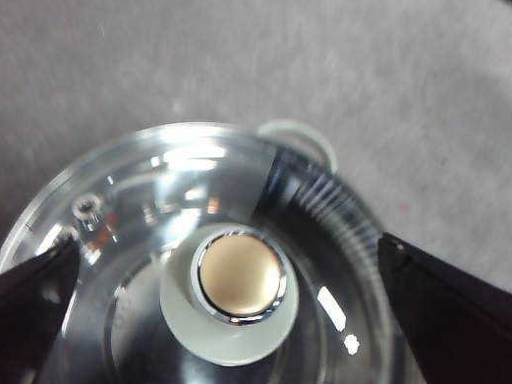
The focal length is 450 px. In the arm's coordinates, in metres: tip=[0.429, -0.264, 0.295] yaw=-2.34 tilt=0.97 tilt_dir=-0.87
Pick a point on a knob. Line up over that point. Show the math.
Knob: at (241, 277)
Going straight down, the gripper lands at: (200, 335)
Error right in the image ~ 0.016 m
Error up in the image ~ 0.021 m
Image right, in the arm's axes = (cos(yaw), sin(yaw)) = (cos(-2.34), sin(-2.34)) = (-0.696, -0.718)
Image up, in the arm's axes = (-sin(yaw), cos(yaw)) = (0.718, -0.696)
Move = error right * image right + error up * image up = 0.016 * (-0.696, -0.718) + 0.021 * (0.718, -0.696) = (0.004, -0.026) m
Goal = tip + move = (0.429, -0.264) + (0.004, -0.026) = (0.433, -0.290) m
Distance to move = sqrt(0.004**2 + (-0.026)**2) = 0.026 m
Lined up before moving (within 0.02 m)? 0.026 >= 0.02, so no
